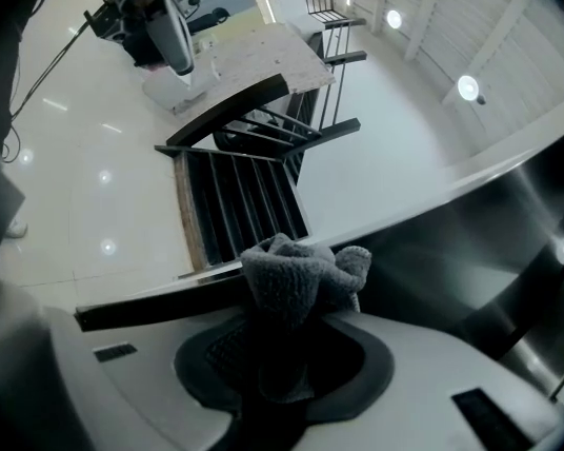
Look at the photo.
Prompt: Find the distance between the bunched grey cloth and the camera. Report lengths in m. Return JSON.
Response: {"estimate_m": 0.07}

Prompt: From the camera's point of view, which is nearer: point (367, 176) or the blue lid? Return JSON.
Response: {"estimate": null}

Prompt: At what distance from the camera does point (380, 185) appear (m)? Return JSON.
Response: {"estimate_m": 2.70}

